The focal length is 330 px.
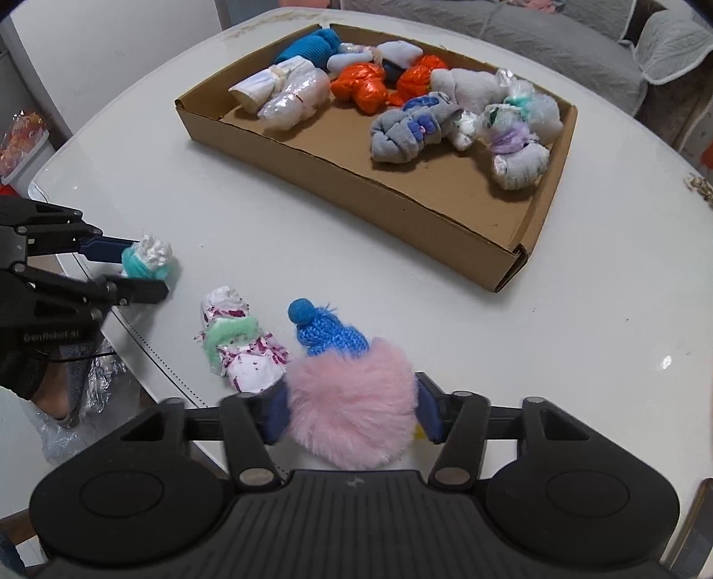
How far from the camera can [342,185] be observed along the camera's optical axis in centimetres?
18.9

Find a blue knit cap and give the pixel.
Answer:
(331, 333)

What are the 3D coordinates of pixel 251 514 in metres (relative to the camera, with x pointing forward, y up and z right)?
(0.046, -0.034, -0.018)

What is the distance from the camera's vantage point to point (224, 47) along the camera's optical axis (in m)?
0.344

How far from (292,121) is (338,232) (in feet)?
0.346

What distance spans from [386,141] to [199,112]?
0.181m

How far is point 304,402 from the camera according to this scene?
0.127 meters

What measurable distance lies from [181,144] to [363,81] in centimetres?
17.9

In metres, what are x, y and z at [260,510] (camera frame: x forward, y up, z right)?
(0.047, -0.034, -0.017)

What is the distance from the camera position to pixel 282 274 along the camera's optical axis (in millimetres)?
198

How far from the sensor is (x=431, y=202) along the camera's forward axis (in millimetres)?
204

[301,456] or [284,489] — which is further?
[301,456]

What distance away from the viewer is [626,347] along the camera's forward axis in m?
0.170

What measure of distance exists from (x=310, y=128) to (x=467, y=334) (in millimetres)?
195

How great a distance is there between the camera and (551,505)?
0.044m

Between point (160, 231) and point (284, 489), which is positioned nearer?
point (284, 489)

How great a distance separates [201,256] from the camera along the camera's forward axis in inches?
8.14

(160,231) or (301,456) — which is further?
(160,231)
